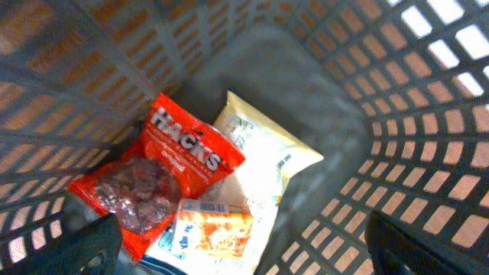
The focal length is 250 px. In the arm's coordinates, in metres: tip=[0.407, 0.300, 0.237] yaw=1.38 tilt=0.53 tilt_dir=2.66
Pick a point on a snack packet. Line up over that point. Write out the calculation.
Snack packet: at (197, 157)
Where the gripper would land: (217, 176)
Error right in the picture ≈ -0.021 m
Error up in the picture ≈ 0.020 m
Picture right, in the arm's axes = (cos(yaw), sin(yaw)) = (cos(1.38), sin(1.38)) = (0.190, 0.982)
Picture up, in the arm's axes = (-sin(yaw), cos(yaw)) = (-0.982, 0.190)
Move = error right * picture right + error up * picture up = -0.021 * (0.190, 0.982) + 0.020 * (-0.982, 0.190) = (-0.024, -0.017) m
Target = tip + move = (0.407, 0.300) + (-0.024, -0.017) = (0.383, 0.283) m
Distance to move = sqrt((-0.024)^2 + (-0.017)^2) = 0.029 m
Already lined up (within 0.02 m)? 0.029 >= 0.02, so no
